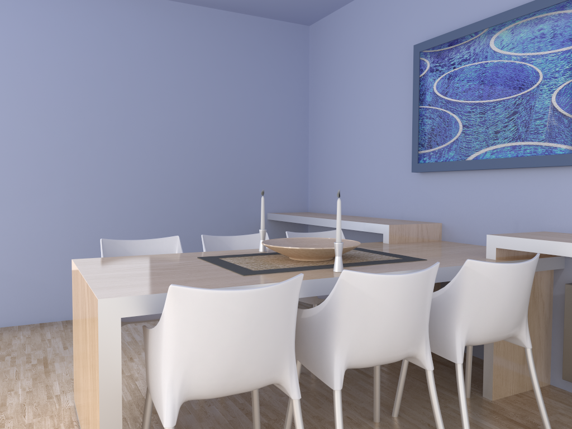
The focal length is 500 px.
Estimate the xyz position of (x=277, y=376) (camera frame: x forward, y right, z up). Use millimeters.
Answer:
(1626, -27, -531)

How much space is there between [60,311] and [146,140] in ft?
5.14

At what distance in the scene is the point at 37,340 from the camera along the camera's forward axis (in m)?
3.48

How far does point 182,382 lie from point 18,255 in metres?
2.96

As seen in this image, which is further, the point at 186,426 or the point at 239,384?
the point at 186,426

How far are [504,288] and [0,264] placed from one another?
355 cm

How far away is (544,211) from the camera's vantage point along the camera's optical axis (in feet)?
8.96

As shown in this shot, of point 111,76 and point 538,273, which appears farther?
point 111,76

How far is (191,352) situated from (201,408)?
1106mm

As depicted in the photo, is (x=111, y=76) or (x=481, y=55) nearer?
(x=481, y=55)

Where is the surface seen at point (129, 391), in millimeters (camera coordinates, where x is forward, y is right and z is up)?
(2603, -823, -932)

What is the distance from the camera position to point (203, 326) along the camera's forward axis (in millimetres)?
1436

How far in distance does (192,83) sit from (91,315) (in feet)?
10.2

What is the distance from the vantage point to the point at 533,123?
106 inches

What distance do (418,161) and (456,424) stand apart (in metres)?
1.83

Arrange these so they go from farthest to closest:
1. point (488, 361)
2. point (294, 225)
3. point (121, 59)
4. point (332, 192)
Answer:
1. point (294, 225)
2. point (332, 192)
3. point (121, 59)
4. point (488, 361)

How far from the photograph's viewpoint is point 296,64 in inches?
192

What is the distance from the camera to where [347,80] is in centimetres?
438

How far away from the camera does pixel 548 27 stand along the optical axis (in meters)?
2.62

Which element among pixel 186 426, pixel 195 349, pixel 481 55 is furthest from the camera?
pixel 481 55

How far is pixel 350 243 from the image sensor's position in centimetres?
255

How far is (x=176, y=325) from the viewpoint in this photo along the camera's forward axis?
1435mm

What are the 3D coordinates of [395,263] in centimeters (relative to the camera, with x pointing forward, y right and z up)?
(232, 51, -23)
